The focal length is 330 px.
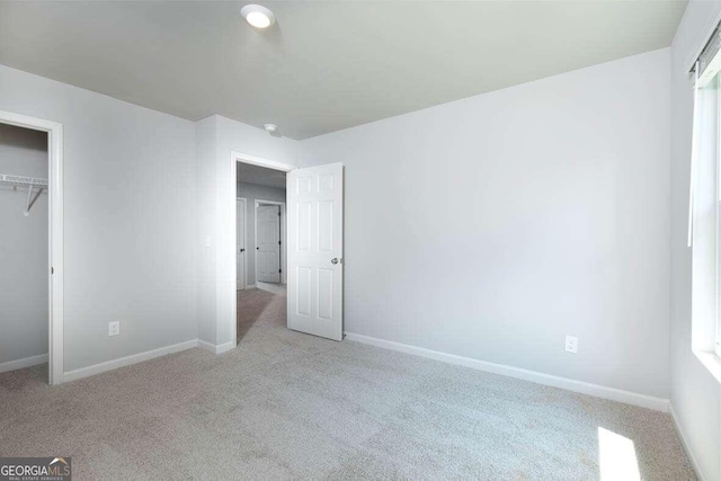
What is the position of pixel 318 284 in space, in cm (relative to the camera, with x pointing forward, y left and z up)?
(395, 50, -52)

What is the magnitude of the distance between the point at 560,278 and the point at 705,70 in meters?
1.48

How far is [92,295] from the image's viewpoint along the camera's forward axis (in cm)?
286

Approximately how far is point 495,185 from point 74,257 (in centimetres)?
356

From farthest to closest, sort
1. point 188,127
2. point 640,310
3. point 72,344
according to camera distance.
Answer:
1. point 188,127
2. point 72,344
3. point 640,310

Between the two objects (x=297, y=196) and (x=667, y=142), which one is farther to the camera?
(x=297, y=196)

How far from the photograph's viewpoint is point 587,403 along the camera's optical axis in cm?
232

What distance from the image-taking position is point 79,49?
7.11 feet

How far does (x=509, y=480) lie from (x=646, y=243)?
5.82 feet

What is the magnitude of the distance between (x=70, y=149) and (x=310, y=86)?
2021mm

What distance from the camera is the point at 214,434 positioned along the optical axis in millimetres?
1982

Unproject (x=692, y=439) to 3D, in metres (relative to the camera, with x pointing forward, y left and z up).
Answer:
(1.73, -1.73, -1.04)

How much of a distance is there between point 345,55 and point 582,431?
2.82 meters

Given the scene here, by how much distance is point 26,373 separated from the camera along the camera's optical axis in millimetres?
2838

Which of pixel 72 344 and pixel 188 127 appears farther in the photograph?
pixel 188 127

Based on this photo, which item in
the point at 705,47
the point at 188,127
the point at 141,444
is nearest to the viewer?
the point at 705,47

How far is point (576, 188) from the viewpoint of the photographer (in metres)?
2.47

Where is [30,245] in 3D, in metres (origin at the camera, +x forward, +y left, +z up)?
(3.05, 3.03, -0.04)

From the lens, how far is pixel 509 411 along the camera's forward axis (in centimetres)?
223

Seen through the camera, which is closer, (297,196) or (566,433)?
(566,433)

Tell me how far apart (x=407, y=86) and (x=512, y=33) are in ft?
2.91

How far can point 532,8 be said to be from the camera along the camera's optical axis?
180cm

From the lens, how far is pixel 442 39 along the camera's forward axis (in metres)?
2.08
